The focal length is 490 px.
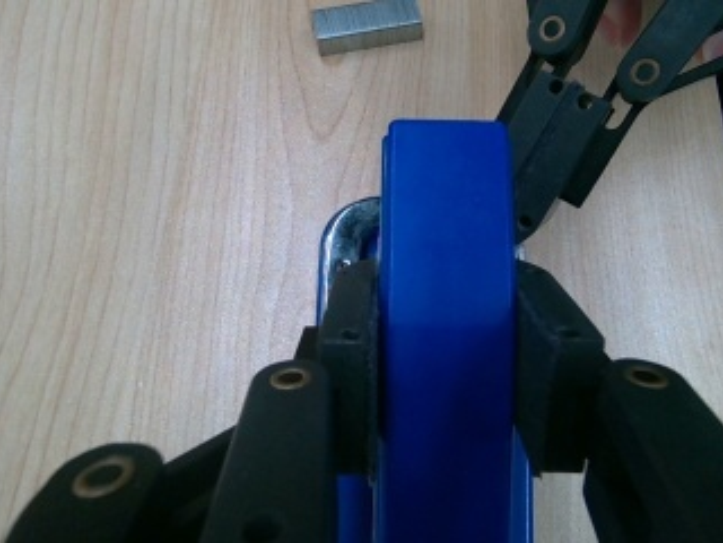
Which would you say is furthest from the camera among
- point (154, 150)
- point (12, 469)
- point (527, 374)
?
point (154, 150)

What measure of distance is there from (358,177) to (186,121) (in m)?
0.06

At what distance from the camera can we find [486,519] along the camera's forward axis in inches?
2.85

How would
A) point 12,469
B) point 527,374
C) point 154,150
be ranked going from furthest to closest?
point 154,150 > point 12,469 > point 527,374

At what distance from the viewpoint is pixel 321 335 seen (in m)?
0.07

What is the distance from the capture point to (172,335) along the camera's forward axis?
0.458 ft

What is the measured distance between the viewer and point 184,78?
16.5 centimetres

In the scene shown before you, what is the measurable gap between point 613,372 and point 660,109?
13.5cm

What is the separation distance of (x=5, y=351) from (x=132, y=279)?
0.124ft

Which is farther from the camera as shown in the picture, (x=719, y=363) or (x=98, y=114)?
(x=98, y=114)

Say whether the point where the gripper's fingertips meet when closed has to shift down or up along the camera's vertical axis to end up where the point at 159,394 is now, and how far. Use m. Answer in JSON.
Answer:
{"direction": "down", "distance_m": 0.026}

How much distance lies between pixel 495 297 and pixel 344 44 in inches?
4.83

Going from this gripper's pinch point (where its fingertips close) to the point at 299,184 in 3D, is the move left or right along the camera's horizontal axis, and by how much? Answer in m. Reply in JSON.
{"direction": "left", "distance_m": 0.035}

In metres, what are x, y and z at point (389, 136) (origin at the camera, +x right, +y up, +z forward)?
(0.005, 0.023, 0.083)

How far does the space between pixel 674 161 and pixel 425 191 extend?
0.12m

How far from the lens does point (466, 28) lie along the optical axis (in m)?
0.17

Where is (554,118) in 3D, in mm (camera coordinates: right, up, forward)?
(39, 31, 97)

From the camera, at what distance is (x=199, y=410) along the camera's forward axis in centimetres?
13.4

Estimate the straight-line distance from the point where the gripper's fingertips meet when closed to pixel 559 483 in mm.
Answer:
60

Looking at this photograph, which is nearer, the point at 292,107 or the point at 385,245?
the point at 385,245

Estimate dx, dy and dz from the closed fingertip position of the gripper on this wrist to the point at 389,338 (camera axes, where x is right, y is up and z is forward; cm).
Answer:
(-1.1, -0.3, -3.9)

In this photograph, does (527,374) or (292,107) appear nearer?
(527,374)

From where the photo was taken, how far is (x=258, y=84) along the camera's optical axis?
0.16 m

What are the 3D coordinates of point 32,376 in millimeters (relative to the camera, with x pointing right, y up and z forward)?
(-89, -29, 137)

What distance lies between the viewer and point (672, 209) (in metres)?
0.15

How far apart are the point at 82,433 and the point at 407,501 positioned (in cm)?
10.1

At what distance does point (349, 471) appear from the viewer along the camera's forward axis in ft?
0.23
